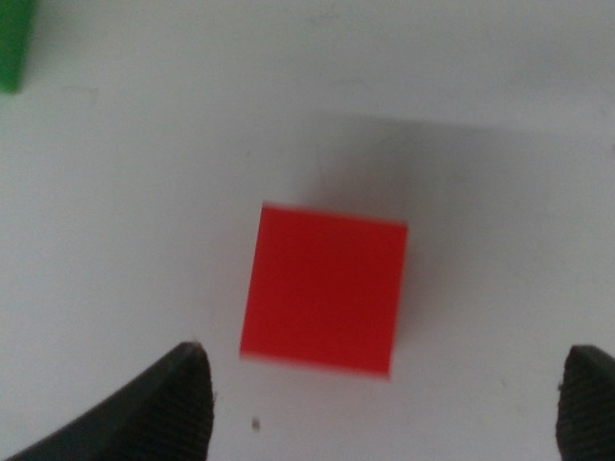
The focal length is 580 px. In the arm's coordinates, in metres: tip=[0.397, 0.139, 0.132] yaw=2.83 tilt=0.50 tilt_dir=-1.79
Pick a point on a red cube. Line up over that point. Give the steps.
Red cube: pixel (326, 288)
Going straight down, the gripper lands at: (385, 357)
Error right in the picture: about -0.018 m
Error up in the picture: about 0.021 m
Picture right, in the arm's axes = (cos(yaw), sin(yaw)) = (cos(2.83), sin(2.83)) = (-0.952, 0.307)
Picture up, in the arm's axes = (-sin(yaw), cos(yaw)) = (-0.307, -0.952)
Move = error right * picture right + error up * picture up = -0.018 * (-0.952, 0.307) + 0.021 * (-0.307, -0.952) = (0.011, -0.026) m
Target = tip + move = (0.397, 0.139) + (0.011, -0.026) = (0.408, 0.113) m
Distance to move = sqrt(0.011^2 + (-0.026)^2) = 0.028 m
Already lined up (within 0.02 m)? 0.028 >= 0.02, so no
